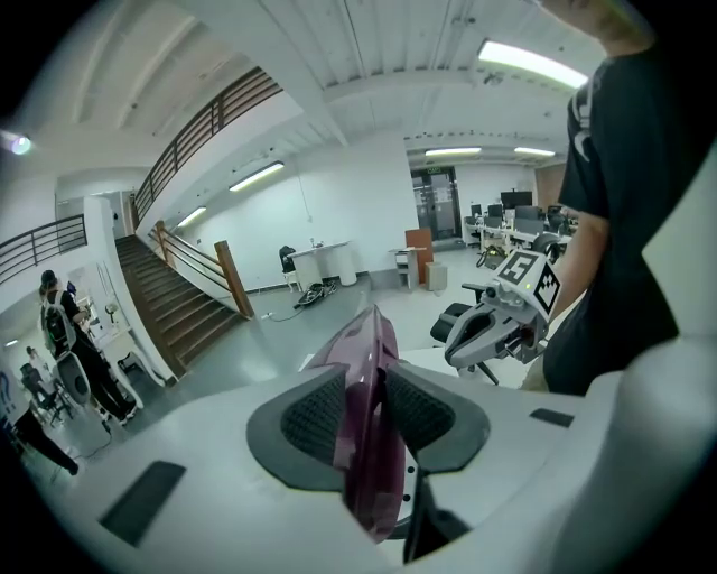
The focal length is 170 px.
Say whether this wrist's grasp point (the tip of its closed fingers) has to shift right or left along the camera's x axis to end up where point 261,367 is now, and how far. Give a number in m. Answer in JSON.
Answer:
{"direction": "left", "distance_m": 0.981}

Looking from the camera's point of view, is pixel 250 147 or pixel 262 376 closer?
pixel 262 376

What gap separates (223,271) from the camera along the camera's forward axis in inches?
84.27

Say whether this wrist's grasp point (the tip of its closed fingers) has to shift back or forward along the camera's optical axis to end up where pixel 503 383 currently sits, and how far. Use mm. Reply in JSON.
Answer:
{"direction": "forward", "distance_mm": 878}

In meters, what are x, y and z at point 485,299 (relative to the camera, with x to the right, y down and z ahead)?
(0.199, 0.026, 0.240)

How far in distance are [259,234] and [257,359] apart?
9.155 ft

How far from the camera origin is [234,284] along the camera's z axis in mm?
2226

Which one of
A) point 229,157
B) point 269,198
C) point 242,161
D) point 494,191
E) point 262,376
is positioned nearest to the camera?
point 262,376

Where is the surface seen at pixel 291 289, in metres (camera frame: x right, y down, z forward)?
(-1.422, 0.113, 3.196)

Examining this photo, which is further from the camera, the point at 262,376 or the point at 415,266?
the point at 415,266

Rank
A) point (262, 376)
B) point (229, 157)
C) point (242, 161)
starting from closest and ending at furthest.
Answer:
point (262, 376) → point (229, 157) → point (242, 161)

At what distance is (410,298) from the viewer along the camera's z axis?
8.497 ft

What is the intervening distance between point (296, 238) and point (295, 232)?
114 mm

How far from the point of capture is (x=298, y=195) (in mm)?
2868

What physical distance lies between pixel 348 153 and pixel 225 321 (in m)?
3.42

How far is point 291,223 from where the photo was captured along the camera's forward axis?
3.08 metres

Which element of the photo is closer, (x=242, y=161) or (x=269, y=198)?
(x=242, y=161)

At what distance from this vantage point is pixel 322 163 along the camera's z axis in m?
2.61

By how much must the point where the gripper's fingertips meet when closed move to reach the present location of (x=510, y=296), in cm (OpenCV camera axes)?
(20.1, -3.6, 8.5)

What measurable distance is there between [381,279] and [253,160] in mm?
3219

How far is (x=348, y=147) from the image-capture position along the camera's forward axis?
2469mm

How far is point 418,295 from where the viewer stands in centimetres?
261.9

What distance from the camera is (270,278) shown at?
11.768ft

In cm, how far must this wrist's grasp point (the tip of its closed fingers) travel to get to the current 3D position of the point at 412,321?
207.7

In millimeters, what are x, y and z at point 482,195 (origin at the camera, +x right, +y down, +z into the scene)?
(3649, -2724, 4198)

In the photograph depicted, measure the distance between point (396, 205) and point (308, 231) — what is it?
5.581ft

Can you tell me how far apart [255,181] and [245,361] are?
3.40 m
